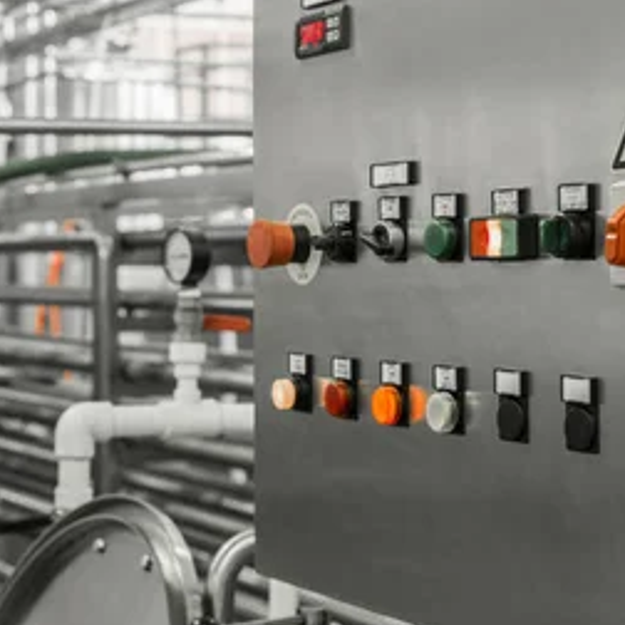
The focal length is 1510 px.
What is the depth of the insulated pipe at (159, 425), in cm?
251.0
